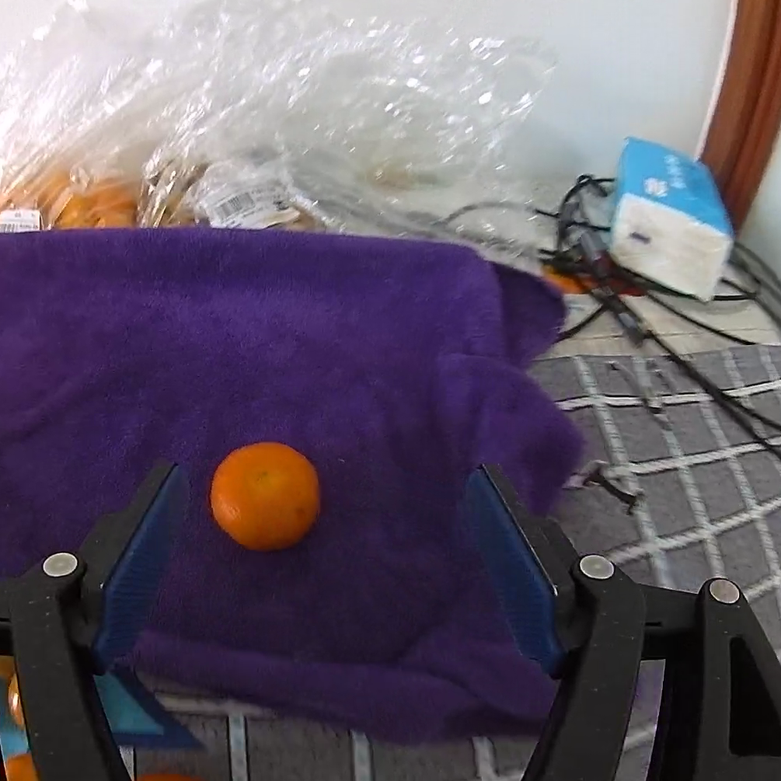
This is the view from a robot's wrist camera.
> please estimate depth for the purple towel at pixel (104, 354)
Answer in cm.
The camera is 23.7 centimetres from the purple towel at pixel (104, 354).
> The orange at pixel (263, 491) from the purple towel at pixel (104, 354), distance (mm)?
They're about 132 millimetres apart.
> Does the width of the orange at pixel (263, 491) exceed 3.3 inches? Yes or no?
no
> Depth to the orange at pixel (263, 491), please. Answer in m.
0.159 metres, roughly.
